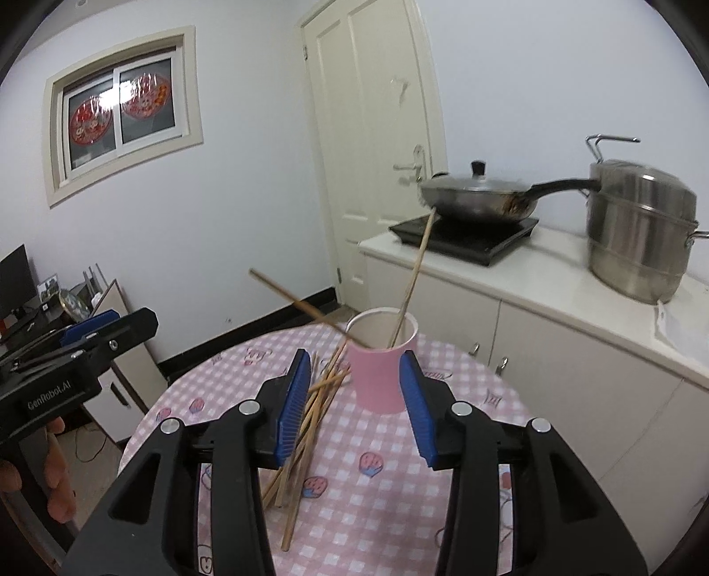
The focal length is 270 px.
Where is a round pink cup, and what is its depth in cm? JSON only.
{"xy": [375, 367], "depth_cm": 27.5}
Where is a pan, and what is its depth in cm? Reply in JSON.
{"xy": [478, 199], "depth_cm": 50.4}
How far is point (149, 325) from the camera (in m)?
0.127
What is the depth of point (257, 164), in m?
1.443
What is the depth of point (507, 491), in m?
0.182
